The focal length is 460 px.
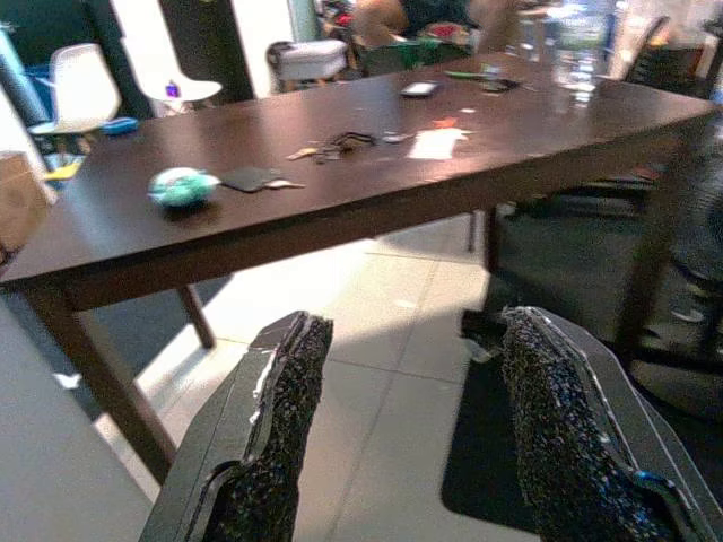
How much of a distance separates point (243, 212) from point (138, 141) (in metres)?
0.569

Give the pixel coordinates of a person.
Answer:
(407, 17)

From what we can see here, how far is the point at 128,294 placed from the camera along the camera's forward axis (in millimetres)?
561

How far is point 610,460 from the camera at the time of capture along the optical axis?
2.60 inches

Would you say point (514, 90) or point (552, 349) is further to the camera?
point (514, 90)

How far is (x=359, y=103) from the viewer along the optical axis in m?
1.006

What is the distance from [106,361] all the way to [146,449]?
6.72 inches

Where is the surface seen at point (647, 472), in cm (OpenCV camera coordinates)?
(3.9, 2.7, 6.3)

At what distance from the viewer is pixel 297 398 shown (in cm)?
7.6

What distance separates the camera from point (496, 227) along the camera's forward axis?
4.370 feet

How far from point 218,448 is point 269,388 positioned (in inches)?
0.46

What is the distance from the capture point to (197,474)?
0.069 m

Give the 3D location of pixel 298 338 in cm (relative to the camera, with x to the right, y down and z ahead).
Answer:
(-1.3, 1.3, 8.9)

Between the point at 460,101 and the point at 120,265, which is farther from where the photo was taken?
the point at 460,101

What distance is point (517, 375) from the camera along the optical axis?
0.096 m

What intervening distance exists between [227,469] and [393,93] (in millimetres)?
1068

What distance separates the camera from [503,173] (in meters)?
0.614

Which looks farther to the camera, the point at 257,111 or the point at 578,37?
the point at 257,111
